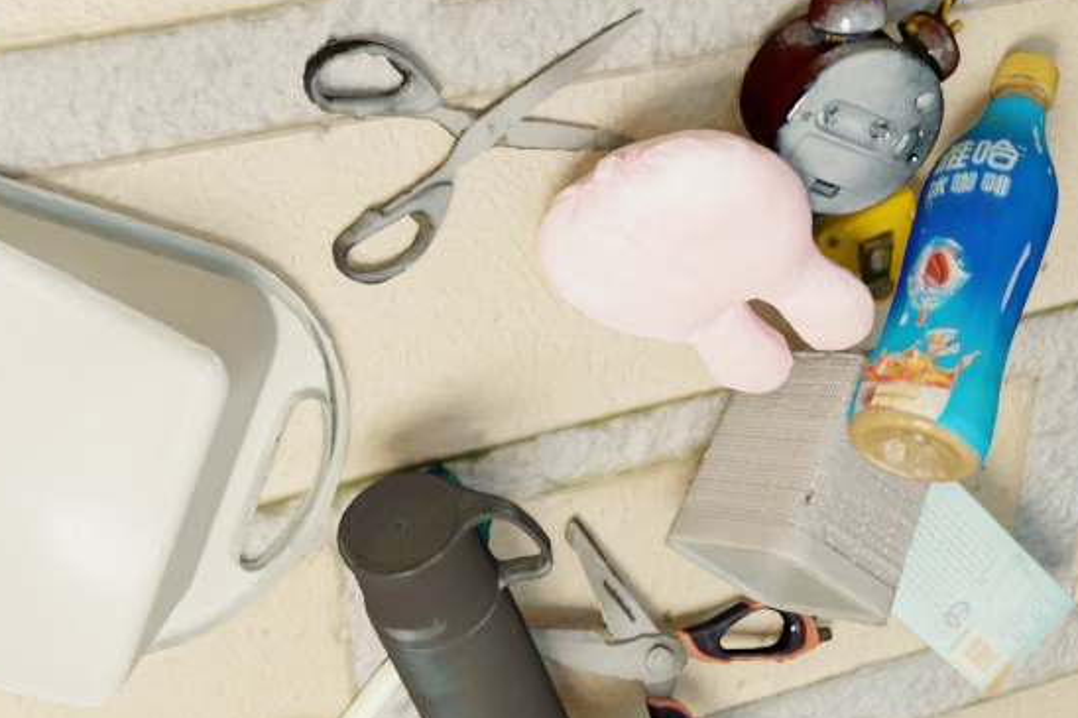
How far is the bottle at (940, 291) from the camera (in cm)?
84.8
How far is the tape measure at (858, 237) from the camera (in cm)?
89.4
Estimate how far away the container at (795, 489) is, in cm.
89.3
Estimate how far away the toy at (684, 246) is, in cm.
82.5
